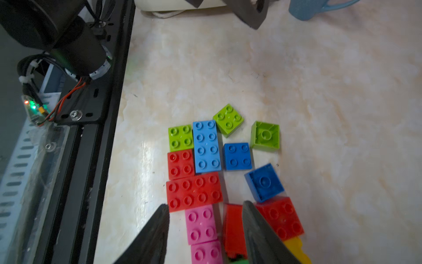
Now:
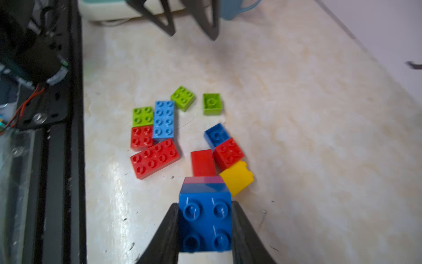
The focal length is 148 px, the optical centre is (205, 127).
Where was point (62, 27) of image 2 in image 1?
[115, 16]
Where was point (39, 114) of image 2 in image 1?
[76, 111]
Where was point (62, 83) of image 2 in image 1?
[103, 78]
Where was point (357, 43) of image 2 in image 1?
out of view
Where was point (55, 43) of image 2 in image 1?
[105, 33]
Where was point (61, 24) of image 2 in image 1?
[115, 12]
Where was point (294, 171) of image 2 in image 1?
out of view
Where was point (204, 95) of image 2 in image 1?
[257, 123]
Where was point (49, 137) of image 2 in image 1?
[81, 137]
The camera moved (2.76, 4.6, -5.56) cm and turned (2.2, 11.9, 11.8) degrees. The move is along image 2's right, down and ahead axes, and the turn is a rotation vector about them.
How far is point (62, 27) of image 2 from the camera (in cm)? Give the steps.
Same point in image 1: (115, 16)
Lens distortion: small, but non-square pixels can throw off triangulation
Depth by eye ≈ 30.6 cm
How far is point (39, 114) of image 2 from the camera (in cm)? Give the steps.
Same point in image 1: (76, 111)
Lens distortion: small
Corrected for the turn = (76, 111) rotated by (-2.2, -11.9, -11.8) degrees = (9, 151)
Parallax in y = 151 - 114 = 37 px
Pixels from centre = 151 - 127 = 24 px
Depth = (focal length · move down - pixels from centre · move ahead) / parallax = (148 · 4.6 - 24 · (-5.56)) / 37 = (680.8 - (-133.44)) / 37 = 814.24 / 37 = 22.0 cm
